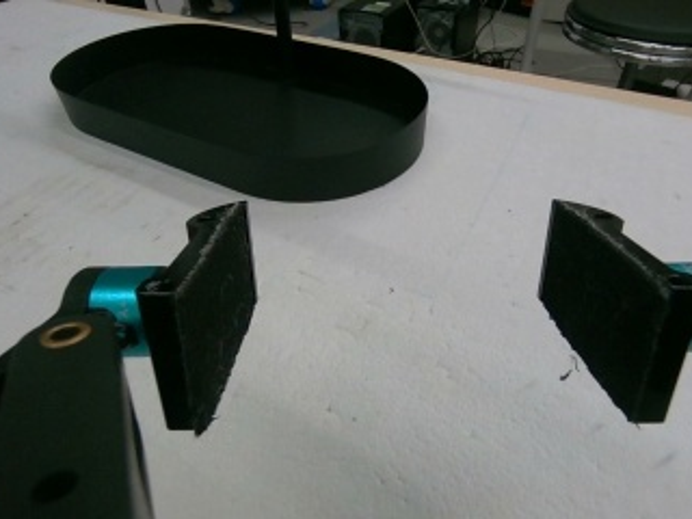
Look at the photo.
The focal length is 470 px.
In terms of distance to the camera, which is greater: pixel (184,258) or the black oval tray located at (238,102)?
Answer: black oval tray located at (238,102)
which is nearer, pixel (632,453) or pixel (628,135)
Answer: pixel (632,453)
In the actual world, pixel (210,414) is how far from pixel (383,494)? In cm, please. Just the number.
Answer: 9.2
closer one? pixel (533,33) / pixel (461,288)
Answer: pixel (461,288)
